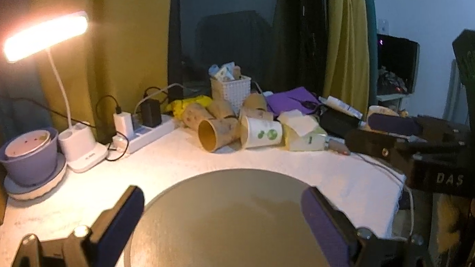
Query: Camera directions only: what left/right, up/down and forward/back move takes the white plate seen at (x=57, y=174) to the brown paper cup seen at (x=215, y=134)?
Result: Right by 31.8 centimeters, up by 8.1 centimeters and forward by 11.0 centimeters.
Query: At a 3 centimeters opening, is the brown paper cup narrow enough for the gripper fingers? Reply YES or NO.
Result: NO.
